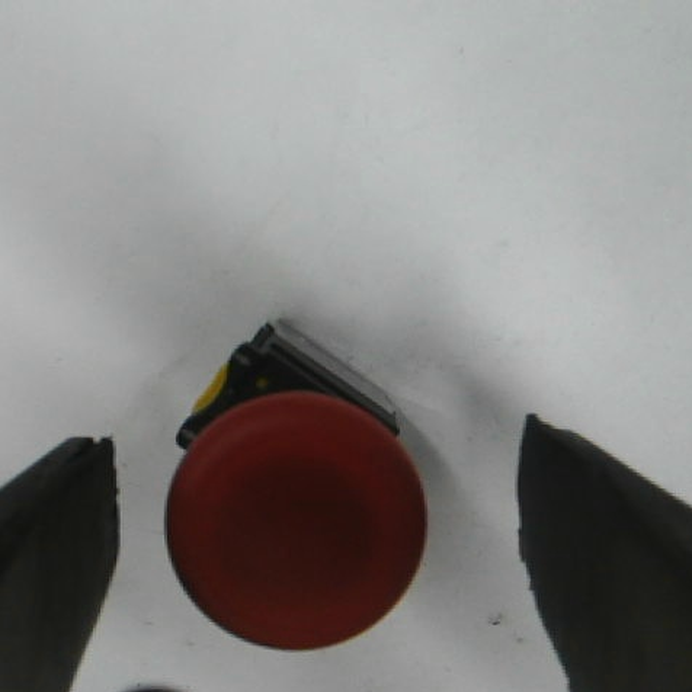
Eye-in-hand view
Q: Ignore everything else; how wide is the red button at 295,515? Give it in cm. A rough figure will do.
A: 4
